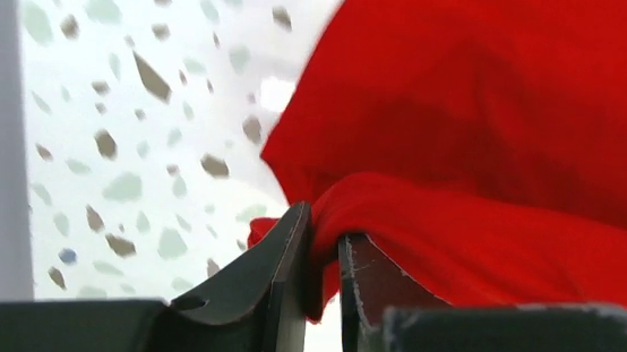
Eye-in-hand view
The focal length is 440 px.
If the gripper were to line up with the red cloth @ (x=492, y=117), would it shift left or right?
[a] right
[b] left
a
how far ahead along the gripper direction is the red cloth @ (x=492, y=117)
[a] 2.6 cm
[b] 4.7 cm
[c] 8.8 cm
c
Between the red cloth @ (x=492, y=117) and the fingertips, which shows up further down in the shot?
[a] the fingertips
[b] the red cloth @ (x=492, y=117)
a
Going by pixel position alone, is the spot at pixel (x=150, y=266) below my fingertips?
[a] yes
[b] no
a
